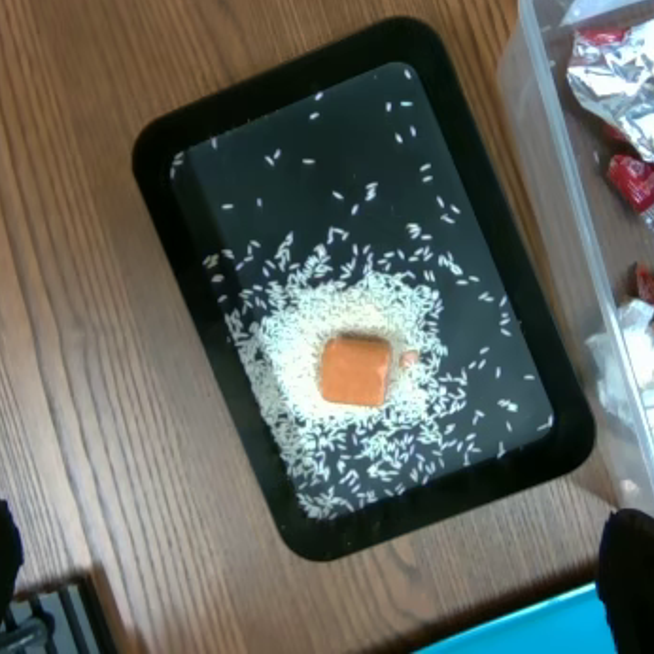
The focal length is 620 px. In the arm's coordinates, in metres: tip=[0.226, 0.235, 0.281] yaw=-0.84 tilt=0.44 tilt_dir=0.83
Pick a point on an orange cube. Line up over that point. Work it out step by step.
Orange cube: at (356, 360)
Where the gripper would land: (328, 366)
Offset right in the picture ≈ 0.016 m
Offset up in the picture ≈ 0.004 m
Picture right, in the arm's axes = (cos(yaw), sin(yaw)) = (cos(-0.84), sin(-0.84)) = (0.667, -0.745)
Picture up, in the arm's axes = (-sin(yaw), cos(yaw)) = (0.745, 0.667)
Move = offset right × picture right + offset up × picture up = 0.016 × (0.667, -0.745) + 0.004 × (0.745, 0.667) = (0.014, -0.009) m
Target = tip + move = (0.226, 0.235) + (0.014, -0.009) = (0.240, 0.226) m
Distance to move = √(0.014² + (-0.009)²) = 0.017 m
Lined up to begin with (within 0.02 m)? 0.017 < 0.02, so yes
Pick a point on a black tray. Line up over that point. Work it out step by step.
Black tray: at (403, 42)
Where the gripper would land: (328, 366)
Offset right in the picture ≈ 0.043 m
Offset up in the picture ≈ 0.194 m
Picture right, in the arm's axes = (cos(yaw), sin(yaw)) = (cos(-0.84), sin(-0.84)) = (0.667, -0.745)
Picture up, in the arm's axes = (-sin(yaw), cos(yaw)) = (0.745, 0.667)
Move = offset right × picture right + offset up × picture up = 0.043 × (0.667, -0.745) + 0.194 × (0.745, 0.667) = (0.173, 0.097) m
Target = tip + move = (0.226, 0.235) + (0.173, 0.097) = (0.399, 0.332) m
Distance to move = √(0.173² + 0.097²) = 0.198 m
Lined up to begin with (within 0.02 m)? 0.198 ≥ 0.02, so no
